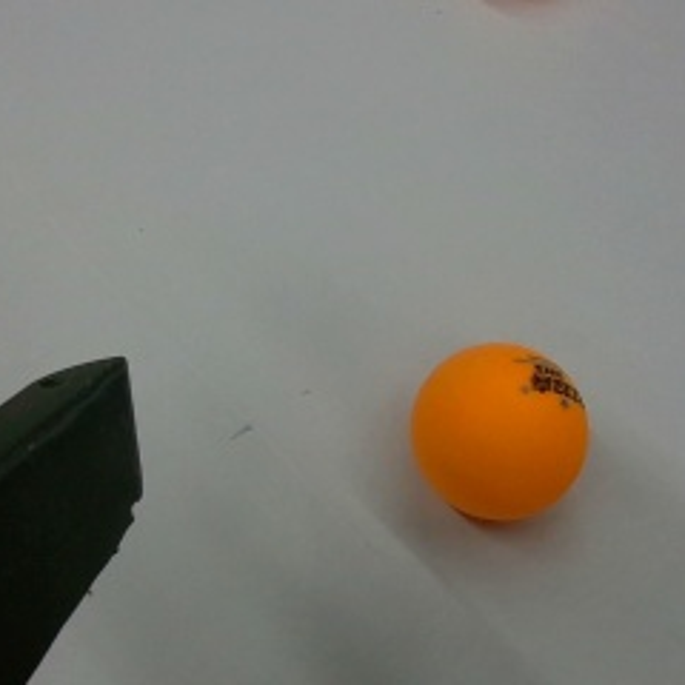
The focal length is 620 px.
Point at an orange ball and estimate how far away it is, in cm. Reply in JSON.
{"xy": [500, 432], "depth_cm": 12.5}
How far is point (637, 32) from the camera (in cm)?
26.8
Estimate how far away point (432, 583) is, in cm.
14.2
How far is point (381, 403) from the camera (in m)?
0.16
